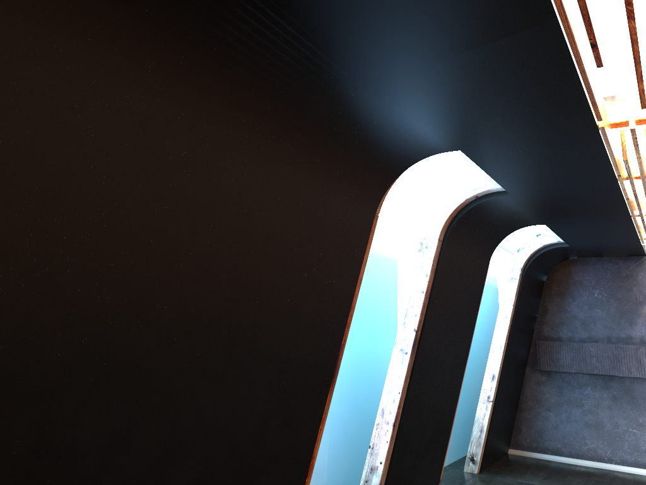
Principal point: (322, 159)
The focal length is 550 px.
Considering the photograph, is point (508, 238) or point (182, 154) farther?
point (508, 238)

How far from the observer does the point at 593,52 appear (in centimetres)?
219

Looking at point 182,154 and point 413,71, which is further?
point 413,71

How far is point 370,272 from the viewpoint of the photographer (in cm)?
650

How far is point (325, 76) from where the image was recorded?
2.77m

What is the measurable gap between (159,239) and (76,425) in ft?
2.63

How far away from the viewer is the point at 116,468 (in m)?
2.44

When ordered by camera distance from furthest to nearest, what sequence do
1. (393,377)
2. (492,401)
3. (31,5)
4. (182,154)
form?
1. (492,401)
2. (393,377)
3. (182,154)
4. (31,5)

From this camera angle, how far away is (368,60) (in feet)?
8.61

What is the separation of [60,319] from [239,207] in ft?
3.27

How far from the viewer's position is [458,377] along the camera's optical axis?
20.2 ft

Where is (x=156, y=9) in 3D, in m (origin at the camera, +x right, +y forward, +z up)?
(-0.63, 2.09, 0.57)

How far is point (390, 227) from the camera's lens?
7113 mm

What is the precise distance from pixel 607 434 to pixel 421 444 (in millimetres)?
4366

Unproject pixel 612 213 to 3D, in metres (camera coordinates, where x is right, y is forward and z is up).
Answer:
(2.92, 5.57, -0.55)

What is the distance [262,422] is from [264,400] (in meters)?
0.14

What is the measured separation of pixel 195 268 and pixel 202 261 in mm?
52

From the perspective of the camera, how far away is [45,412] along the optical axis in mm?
2124

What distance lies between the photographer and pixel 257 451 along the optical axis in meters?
3.27

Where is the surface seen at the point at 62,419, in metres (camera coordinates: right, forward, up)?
(-1.03, 2.19, -1.03)

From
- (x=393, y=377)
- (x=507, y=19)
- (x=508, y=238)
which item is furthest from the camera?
(x=508, y=238)

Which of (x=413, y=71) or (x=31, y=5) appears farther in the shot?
(x=413, y=71)

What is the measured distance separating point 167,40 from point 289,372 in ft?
7.26
